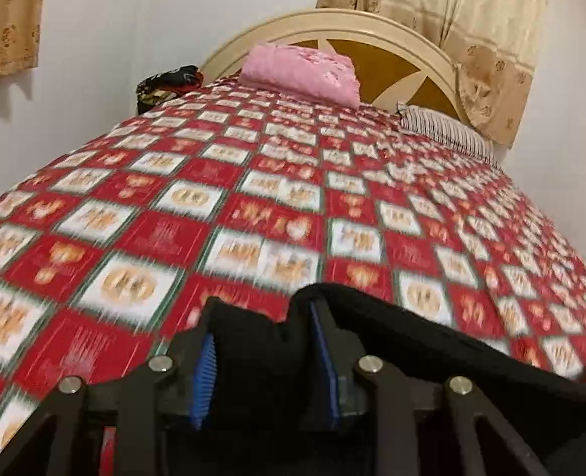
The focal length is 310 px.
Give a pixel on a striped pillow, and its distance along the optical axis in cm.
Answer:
[449,125], 131.3 cm

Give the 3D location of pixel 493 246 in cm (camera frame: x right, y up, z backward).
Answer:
(41.9, -2.0, -54.5)

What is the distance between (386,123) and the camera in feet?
3.90

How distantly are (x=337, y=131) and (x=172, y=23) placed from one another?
1236 mm

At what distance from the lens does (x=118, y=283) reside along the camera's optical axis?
0.861 feet

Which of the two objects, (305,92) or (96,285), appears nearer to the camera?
(96,285)

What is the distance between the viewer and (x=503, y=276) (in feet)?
1.50

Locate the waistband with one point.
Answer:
(449, 351)

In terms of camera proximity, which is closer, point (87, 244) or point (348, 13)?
point (87, 244)

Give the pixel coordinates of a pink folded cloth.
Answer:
[304, 72]

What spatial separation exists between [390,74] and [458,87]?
41.5 cm

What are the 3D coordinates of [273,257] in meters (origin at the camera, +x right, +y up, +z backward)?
(-0.023, -0.023, -0.361)

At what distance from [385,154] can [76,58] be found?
52.37 inches

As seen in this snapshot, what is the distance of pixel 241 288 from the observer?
308 mm

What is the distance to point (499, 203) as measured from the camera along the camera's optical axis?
0.80m

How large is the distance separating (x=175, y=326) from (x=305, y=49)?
1374 millimetres

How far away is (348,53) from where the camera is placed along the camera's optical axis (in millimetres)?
1362

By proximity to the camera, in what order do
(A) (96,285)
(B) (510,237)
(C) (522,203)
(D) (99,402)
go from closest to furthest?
(D) (99,402), (A) (96,285), (B) (510,237), (C) (522,203)

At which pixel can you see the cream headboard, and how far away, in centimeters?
(375,23), 126.0 centimeters

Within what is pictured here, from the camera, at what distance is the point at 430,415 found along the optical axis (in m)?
0.07

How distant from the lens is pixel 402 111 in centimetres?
146.2
